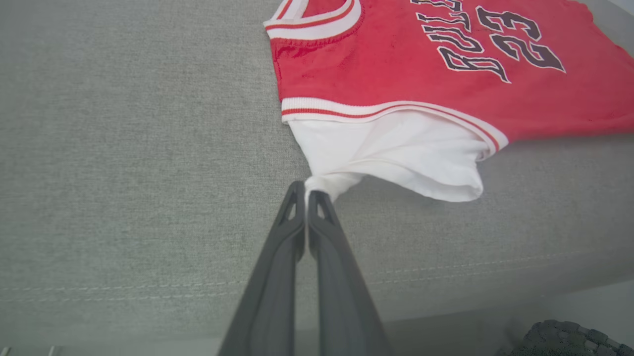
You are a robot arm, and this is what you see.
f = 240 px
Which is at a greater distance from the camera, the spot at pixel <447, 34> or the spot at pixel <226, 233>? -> the spot at pixel <447, 34>
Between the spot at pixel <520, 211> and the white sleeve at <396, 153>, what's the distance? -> 0.125 m
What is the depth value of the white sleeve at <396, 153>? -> 0.150 m
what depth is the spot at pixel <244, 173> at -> 0.160 m
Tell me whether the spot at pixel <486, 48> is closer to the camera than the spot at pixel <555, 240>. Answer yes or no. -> no
